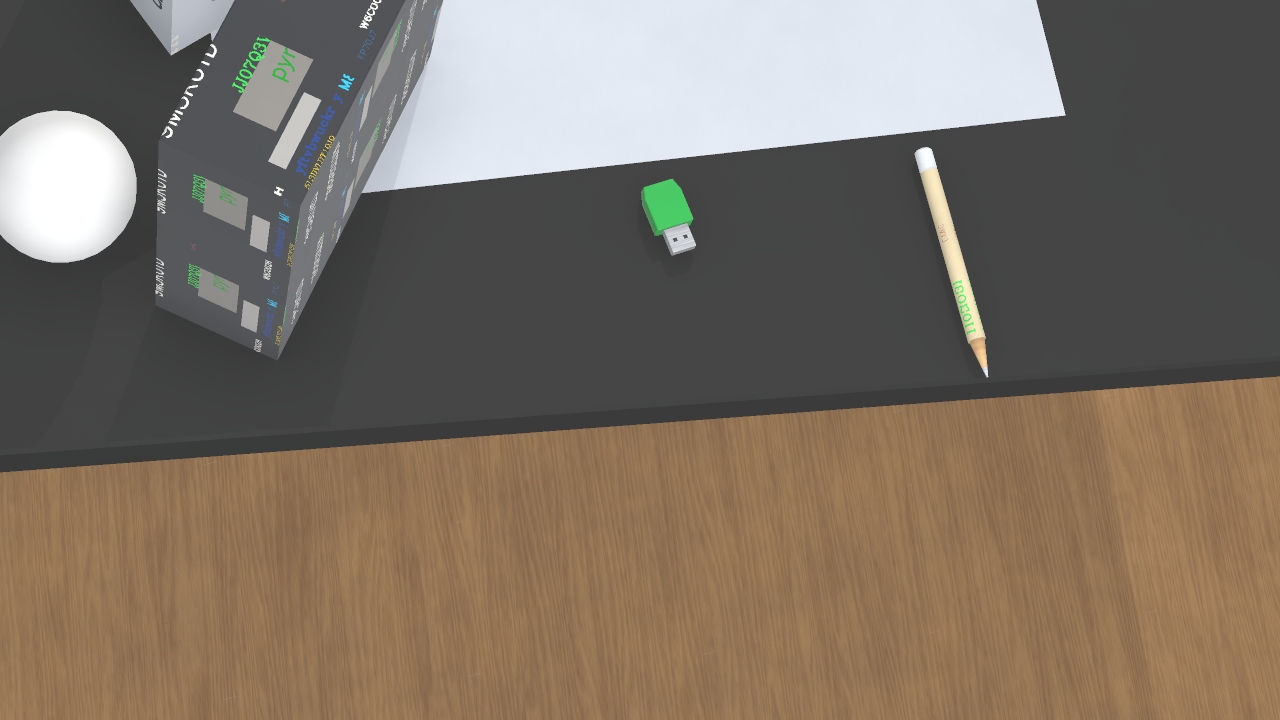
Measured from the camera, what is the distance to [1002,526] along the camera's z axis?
2120 millimetres

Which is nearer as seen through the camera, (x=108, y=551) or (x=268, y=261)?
(x=268, y=261)

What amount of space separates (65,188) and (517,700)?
36.46 inches

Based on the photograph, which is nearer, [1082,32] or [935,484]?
[1082,32]

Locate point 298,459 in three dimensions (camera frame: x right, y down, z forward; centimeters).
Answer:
(-25.8, 7.5, 203.8)

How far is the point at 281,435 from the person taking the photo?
1206mm

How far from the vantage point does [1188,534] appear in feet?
7.040

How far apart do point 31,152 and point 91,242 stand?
47 mm

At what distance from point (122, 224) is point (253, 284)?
82 mm

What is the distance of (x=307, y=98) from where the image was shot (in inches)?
41.53

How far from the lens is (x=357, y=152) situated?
115.3 centimetres

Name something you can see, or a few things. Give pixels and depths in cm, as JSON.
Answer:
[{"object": "box", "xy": [278, 155], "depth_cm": 104.5}, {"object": "USB stick", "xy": [669, 215], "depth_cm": 126.1}]

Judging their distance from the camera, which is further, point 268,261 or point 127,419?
point 127,419

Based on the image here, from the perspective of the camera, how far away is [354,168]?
1.170 meters

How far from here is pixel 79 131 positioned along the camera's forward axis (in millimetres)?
1166

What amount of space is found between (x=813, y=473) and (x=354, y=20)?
1.090m

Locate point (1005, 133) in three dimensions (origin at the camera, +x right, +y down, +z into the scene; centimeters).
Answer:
(17.8, -11.0, 131.6)

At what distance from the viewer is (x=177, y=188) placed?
1.075 meters
